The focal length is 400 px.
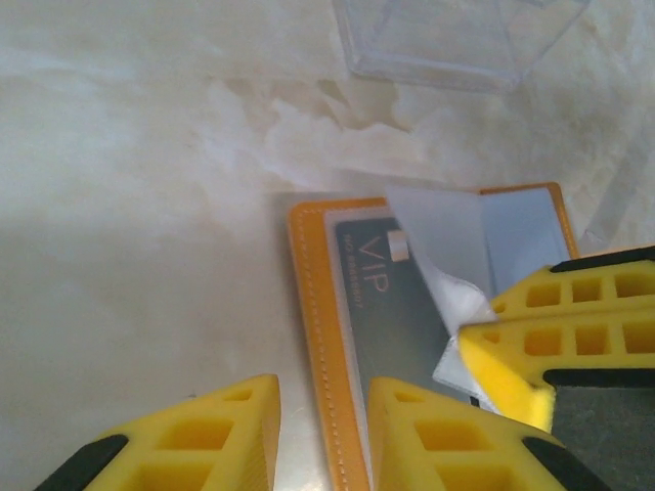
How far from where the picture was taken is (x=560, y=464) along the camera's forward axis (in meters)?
0.056

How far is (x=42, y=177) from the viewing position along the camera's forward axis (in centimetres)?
10.5

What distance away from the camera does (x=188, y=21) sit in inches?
5.22

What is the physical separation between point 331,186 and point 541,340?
3.33 inches

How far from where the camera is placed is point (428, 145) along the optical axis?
0.177 m

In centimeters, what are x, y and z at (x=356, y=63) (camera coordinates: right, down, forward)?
(1.5, -7.6, 16.4)

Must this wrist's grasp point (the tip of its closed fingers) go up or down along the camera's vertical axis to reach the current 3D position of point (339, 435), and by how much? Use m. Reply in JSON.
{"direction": "down", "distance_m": 0.026}

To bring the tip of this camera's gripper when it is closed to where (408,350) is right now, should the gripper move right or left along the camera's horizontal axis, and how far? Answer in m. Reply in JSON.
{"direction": "right", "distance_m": 0.031}

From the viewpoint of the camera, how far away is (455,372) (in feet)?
0.476

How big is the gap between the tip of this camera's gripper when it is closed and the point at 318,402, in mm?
39

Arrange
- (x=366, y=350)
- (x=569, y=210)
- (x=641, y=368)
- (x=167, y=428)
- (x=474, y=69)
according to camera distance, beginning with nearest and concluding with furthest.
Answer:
(x=167, y=428) → (x=641, y=368) → (x=366, y=350) → (x=474, y=69) → (x=569, y=210)

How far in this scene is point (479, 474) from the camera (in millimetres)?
58

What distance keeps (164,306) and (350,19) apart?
0.445 feet

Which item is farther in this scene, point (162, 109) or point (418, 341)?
point (418, 341)

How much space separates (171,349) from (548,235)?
175mm

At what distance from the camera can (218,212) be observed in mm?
127

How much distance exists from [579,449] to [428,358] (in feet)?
0.175

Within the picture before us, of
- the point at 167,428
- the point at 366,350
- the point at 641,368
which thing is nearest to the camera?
the point at 167,428

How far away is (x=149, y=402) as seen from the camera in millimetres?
108

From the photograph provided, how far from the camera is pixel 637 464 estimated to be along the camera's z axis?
0.096 metres

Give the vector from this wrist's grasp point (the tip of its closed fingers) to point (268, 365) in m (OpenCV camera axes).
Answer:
(-0.017, 0.002, 0.032)

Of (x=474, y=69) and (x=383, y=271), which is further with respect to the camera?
(x=474, y=69)

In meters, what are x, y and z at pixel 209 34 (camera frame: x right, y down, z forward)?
(-0.038, -0.073, 0.135)

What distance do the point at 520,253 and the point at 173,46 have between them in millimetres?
162

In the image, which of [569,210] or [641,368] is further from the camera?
[569,210]

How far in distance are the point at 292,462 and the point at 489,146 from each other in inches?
6.52

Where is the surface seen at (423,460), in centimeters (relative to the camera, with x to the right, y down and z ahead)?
(1.5, 3.0, 5.7)
